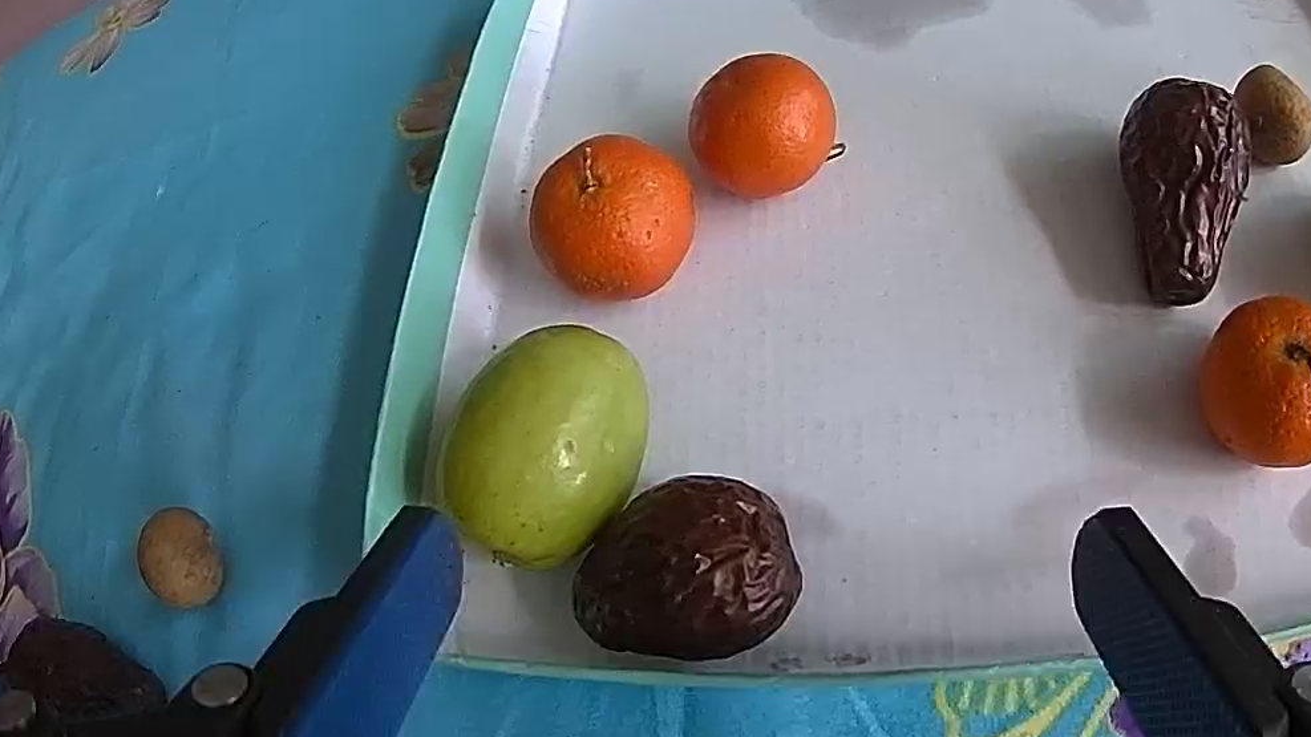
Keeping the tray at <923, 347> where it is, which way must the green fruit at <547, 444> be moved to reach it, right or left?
Right.
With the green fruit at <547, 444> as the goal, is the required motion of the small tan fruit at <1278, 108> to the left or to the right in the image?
Left.
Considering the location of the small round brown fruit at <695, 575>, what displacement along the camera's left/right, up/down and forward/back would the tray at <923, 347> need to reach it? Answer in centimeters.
4.8 centimetres left; 3.6 centimetres down; 4.6 centimetres back.
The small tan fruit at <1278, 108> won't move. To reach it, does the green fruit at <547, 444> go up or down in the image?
Up.
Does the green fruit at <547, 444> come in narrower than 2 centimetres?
No.
